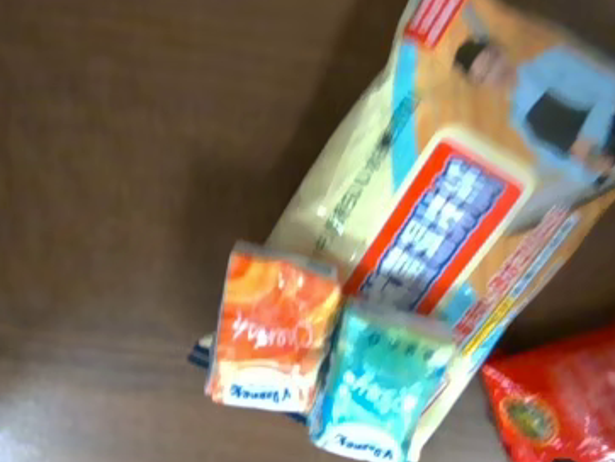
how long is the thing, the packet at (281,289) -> 2.9 in
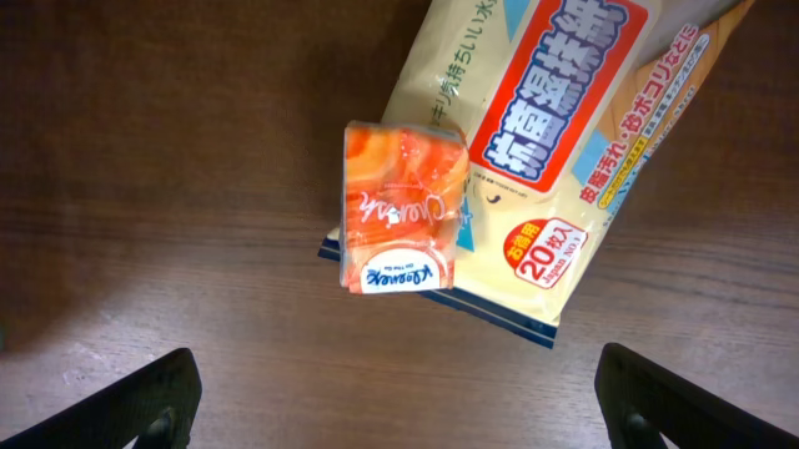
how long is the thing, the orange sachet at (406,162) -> 2.9 in
